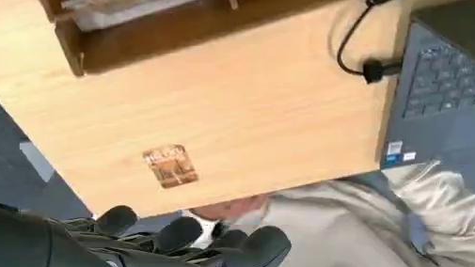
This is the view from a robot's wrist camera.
- the small brown card - width: 55 mm
